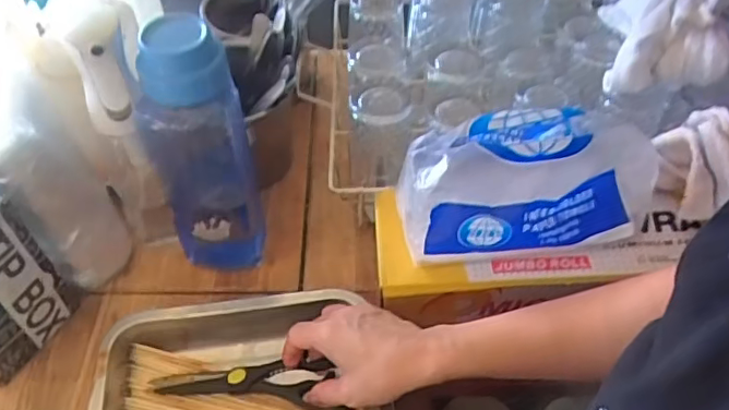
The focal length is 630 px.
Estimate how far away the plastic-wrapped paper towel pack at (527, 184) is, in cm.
54.1
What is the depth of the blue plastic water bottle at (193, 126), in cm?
60.2
